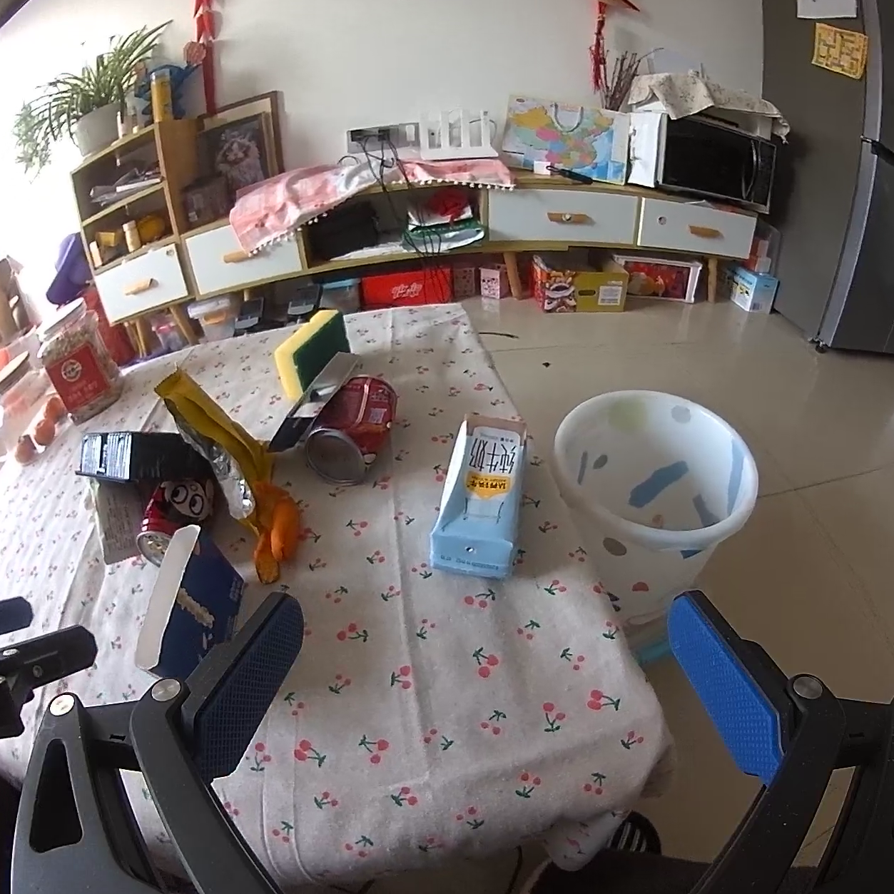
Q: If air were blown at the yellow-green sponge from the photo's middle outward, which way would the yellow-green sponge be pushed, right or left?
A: left
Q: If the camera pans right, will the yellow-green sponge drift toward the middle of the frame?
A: no
